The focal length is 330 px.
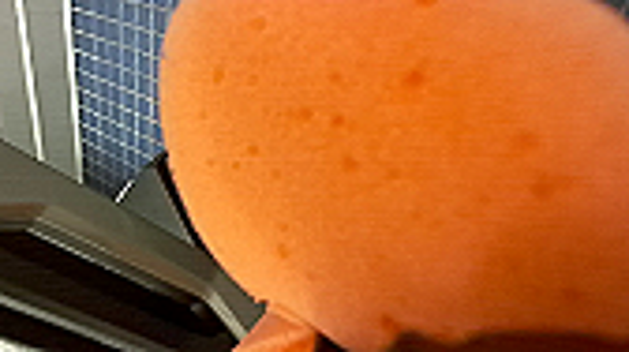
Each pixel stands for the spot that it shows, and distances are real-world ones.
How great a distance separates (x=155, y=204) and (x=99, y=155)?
0.654m

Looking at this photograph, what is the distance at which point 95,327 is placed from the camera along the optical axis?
8.44 inches

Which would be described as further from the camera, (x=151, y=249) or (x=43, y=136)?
(x=43, y=136)

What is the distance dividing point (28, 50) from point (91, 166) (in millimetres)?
338

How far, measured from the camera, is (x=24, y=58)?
31.61 inches

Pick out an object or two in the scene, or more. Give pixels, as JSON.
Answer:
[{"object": "orange sponge", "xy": [402, 159]}]

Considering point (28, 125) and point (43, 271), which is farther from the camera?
point (28, 125)

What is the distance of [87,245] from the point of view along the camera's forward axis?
0.234 m

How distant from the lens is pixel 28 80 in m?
0.823

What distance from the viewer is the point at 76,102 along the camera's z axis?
92.9 cm

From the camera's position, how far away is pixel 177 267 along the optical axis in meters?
0.255

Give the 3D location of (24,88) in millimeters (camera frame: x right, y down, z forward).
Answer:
(-717, -232, 827)

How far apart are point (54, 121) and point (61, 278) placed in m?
0.914

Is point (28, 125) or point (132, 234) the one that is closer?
point (132, 234)

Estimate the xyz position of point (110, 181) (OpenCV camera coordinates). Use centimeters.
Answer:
(-57.6, 0.8, 96.2)

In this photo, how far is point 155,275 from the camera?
25.3 centimetres

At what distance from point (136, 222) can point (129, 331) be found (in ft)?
0.255

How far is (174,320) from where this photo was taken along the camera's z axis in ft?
0.838
